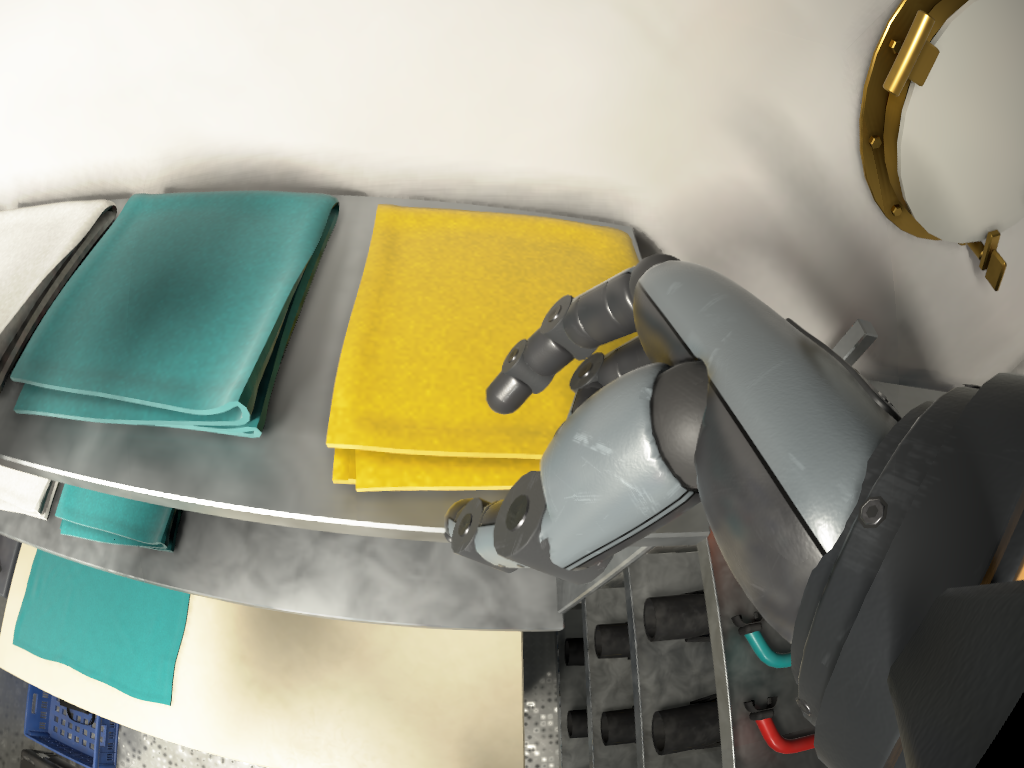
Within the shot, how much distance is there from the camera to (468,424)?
261mm

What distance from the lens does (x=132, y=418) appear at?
0.744 ft

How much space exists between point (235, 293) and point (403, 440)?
164 millimetres

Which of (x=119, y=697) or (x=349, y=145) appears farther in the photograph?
(x=119, y=697)

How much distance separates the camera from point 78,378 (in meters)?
0.228

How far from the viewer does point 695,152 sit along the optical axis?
37.7 cm

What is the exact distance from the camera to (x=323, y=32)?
28.6 centimetres

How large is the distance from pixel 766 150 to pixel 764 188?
0.042m

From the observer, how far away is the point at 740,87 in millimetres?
322

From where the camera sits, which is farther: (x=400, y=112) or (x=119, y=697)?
(x=119, y=697)

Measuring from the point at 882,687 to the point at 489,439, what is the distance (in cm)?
22.8

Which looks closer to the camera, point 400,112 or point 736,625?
point 400,112

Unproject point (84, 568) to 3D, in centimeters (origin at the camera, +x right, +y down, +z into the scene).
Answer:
(-100.6, 43.4, 79.0)

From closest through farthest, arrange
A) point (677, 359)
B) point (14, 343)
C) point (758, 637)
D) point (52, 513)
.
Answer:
point (677, 359) < point (14, 343) < point (52, 513) < point (758, 637)

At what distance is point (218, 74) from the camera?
11.71 inches

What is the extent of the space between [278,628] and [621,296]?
102.2 centimetres

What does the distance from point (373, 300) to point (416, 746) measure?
886mm

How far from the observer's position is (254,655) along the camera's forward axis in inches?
31.55

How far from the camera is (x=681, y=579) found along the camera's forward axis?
109.2cm

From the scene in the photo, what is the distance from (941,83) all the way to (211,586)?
2.998 feet

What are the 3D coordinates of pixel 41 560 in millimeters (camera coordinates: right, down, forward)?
(-1160, 435, 759)

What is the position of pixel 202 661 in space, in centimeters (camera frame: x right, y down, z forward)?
(-64.0, 57.4, 76.3)

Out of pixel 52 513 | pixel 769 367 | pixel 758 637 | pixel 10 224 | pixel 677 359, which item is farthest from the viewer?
pixel 758 637
